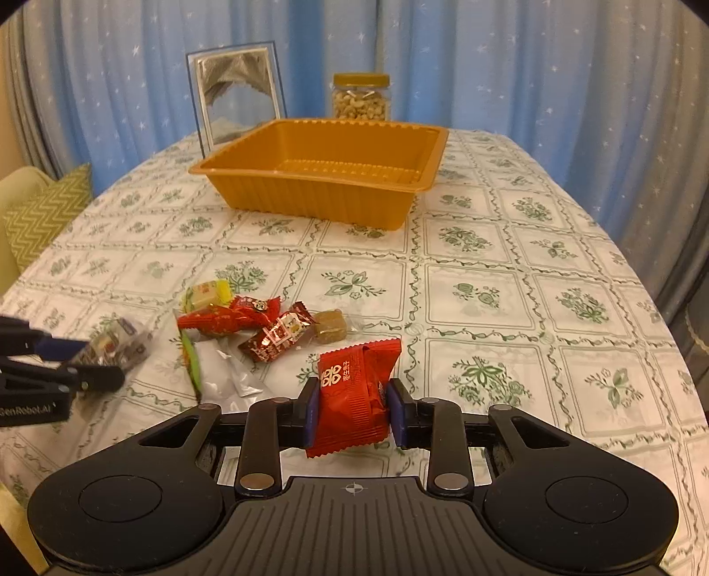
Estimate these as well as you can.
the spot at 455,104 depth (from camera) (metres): 0.689
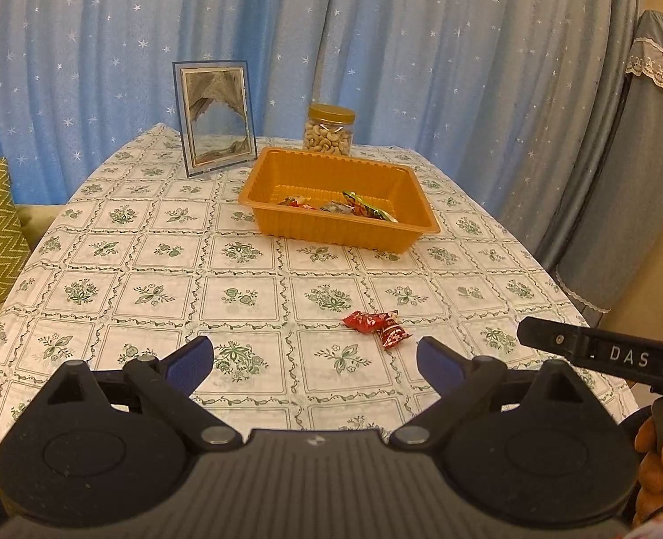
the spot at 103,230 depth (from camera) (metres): 0.411
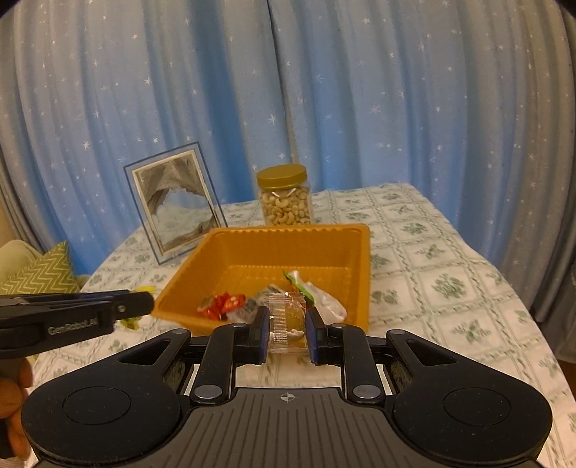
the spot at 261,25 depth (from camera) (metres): 0.550
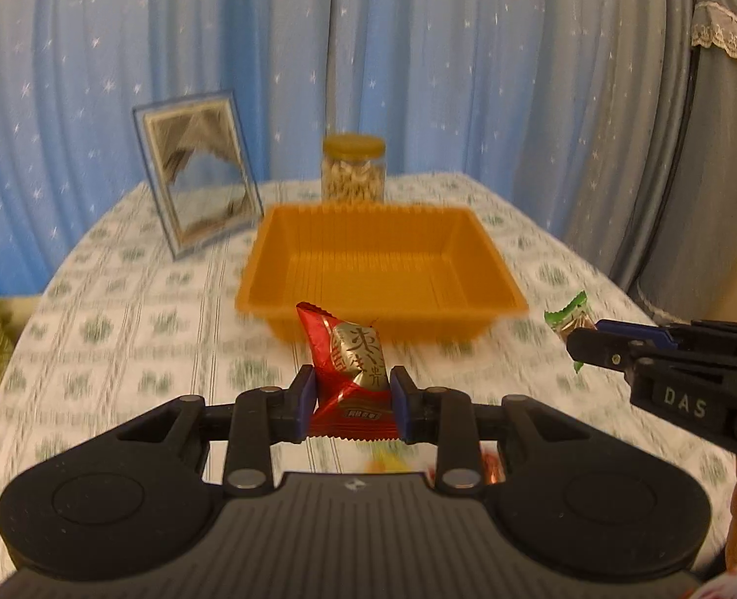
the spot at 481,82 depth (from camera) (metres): 0.796
